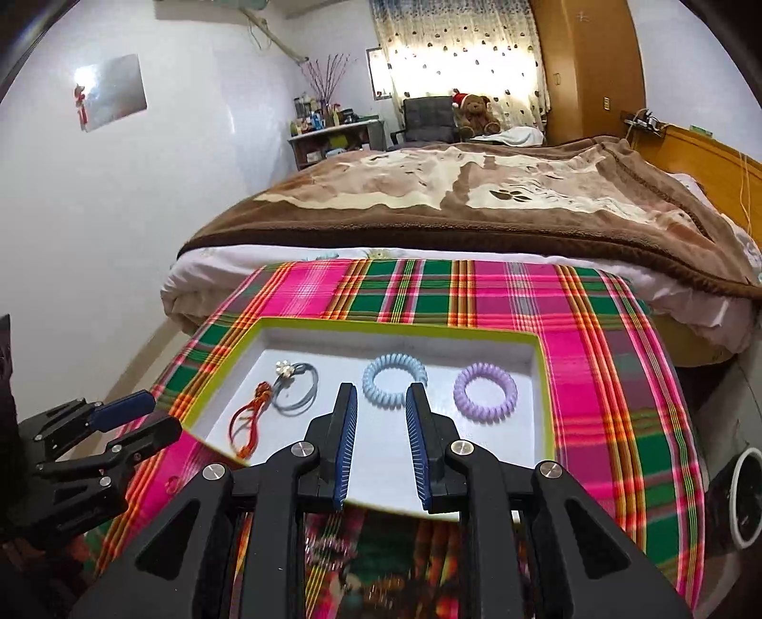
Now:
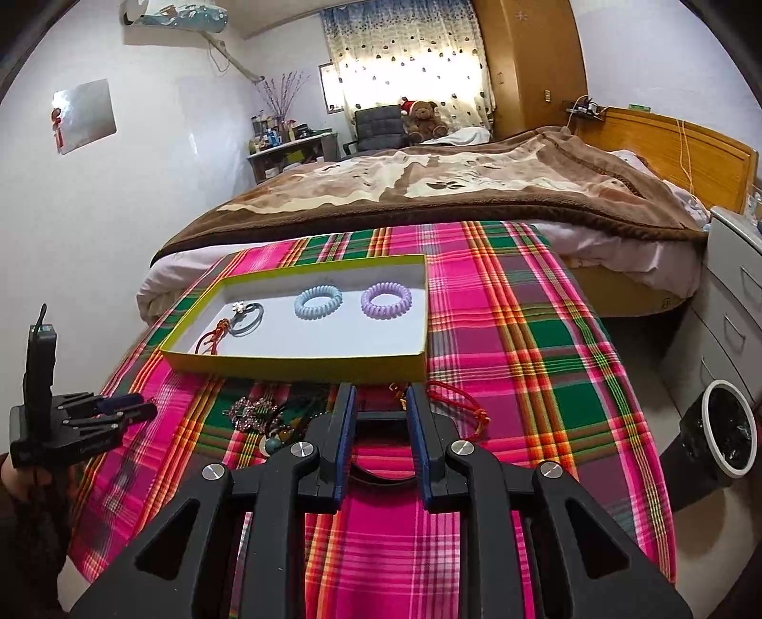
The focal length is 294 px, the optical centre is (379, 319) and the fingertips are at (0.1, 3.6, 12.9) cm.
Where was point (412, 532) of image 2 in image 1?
out of view
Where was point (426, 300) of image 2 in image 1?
[541, 402]
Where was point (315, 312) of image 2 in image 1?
[394, 401]
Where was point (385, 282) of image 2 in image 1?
[483, 363]
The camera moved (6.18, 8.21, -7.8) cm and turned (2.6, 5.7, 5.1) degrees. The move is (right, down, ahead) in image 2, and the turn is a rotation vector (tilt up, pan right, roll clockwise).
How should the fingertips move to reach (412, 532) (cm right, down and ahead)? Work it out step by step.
In image 1: out of view, so can't triangulate
Depth ≈ 13.3 cm
Right of the camera ≈ 1.9 cm
Down from the camera ≈ 12.0 cm
Offset = (right, down, depth) - fingertips = (1.9, 12.0, 13.3) - (0.1, 3.6, 12.9) = (1.8, 8.4, 0.4) cm
Would closing now pinch that exact spot? no
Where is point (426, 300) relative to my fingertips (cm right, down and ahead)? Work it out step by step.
In image 1: (541, 402)
Lens distortion: too large to triangulate
Depth ≈ 26.3 cm
Right of the camera = (x - centre x) · depth / focal length = (426 - 379) · 26.3 / 294 = 4.2 cm
Down from the camera = (y - centre y) · depth / focal length = (300 - 319) · 26.3 / 294 = -1.7 cm
Offset = (right, down, depth) - fingertips = (4.2, -1.7, 26.3) - (0.1, 3.6, 12.9) = (4.1, -5.3, 13.4) cm
Would closing now pinch that exact spot? no
